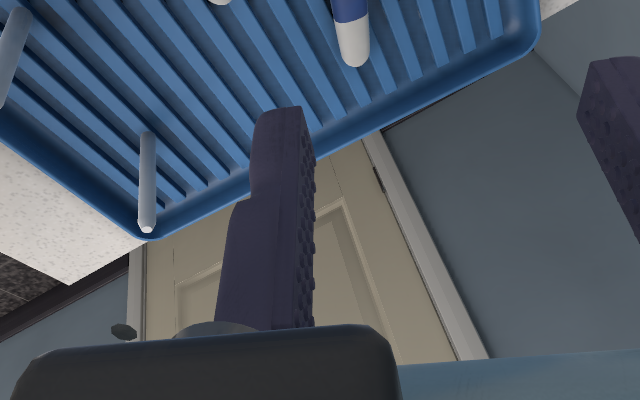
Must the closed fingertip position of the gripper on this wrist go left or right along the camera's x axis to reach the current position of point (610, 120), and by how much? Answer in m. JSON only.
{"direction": "right", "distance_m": 0.059}

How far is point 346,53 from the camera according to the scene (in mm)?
214

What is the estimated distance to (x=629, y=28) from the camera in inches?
31.52

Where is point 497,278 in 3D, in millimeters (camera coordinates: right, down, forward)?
(365, 161, 1012)

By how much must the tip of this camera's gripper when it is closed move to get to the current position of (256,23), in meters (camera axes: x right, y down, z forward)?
(-0.024, -0.056, 0.086)

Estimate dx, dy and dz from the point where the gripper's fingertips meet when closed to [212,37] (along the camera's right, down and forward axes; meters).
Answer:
(-0.043, -0.051, 0.087)

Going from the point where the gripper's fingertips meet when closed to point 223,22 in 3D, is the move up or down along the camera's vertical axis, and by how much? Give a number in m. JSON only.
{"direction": "up", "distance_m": 0.057}

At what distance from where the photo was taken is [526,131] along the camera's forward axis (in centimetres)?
116.9

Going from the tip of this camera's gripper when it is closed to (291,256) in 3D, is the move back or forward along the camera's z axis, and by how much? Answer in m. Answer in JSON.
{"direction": "back", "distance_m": 0.032}

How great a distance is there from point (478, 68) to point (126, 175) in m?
0.18

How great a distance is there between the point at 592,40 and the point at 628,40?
13.1cm

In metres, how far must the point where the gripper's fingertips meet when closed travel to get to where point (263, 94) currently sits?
0.12

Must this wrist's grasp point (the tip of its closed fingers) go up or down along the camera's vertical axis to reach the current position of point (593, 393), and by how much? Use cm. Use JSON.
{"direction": "down", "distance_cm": 3.7}

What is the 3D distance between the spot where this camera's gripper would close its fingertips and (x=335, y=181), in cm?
125.7

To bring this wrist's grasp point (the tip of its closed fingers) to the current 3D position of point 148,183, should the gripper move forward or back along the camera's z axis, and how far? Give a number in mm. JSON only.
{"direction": "forward", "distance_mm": 90}

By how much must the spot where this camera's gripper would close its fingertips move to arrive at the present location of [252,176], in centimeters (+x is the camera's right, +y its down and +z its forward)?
(-1.2, 1.2, -1.6)

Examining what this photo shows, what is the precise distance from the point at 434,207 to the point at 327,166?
0.37 m

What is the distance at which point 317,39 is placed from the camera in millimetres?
221

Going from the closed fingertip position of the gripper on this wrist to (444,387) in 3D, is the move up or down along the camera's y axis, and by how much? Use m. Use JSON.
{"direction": "down", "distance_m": 0.037}

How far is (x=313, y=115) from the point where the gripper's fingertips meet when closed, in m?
0.13
